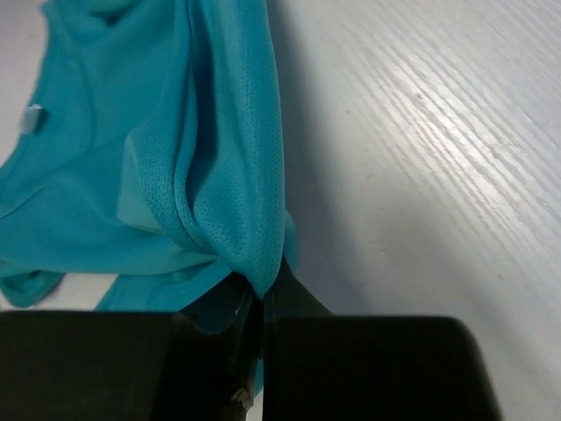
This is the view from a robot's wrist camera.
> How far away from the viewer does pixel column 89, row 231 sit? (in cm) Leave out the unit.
23.2
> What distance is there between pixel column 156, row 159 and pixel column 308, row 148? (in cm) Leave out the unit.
8.7
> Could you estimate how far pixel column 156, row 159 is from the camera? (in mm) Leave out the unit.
147
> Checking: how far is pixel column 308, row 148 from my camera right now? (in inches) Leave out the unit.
7.8
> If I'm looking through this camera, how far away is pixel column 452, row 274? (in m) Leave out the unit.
0.172
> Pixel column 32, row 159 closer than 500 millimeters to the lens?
Yep
